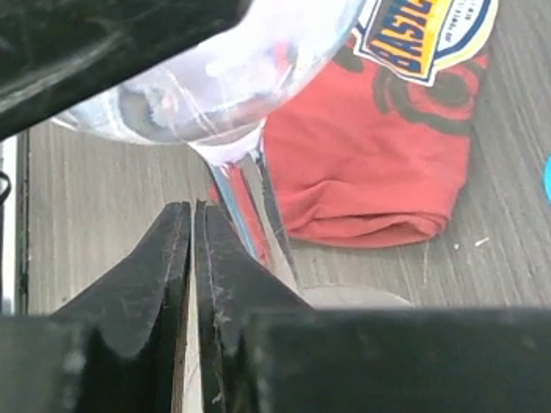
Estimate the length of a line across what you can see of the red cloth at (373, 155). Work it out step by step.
Real span ≈ 13.0 cm
Opposite edges: (370, 247), (377, 65)
Span in pixels = sqrt((377 - 370)^2 + (247 - 65)^2) = 182 px
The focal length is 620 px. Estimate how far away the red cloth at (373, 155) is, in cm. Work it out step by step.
Distance = focal length * real span / span in pixels = 620 * 13.0 / 182 = 44.3 cm
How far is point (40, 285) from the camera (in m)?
0.471
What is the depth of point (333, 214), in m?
0.415
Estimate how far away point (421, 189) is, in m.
0.395
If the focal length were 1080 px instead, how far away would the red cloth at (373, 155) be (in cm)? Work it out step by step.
Distance = focal length * real span / span in pixels = 1080 * 13.0 / 182 = 77.1 cm
